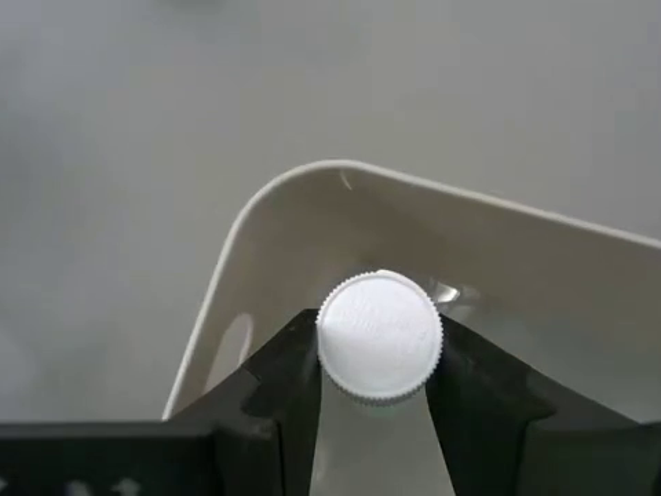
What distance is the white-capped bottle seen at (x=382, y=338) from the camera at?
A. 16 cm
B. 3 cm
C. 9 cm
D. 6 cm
C
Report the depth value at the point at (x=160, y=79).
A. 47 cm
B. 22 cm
B
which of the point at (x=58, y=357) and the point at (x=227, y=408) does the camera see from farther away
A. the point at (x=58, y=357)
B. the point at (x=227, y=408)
A
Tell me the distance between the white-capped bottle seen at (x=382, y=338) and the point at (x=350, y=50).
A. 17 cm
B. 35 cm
A
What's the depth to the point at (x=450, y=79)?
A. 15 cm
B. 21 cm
B
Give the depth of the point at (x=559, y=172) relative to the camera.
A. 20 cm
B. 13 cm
A
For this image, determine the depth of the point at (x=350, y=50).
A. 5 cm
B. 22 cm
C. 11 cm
B
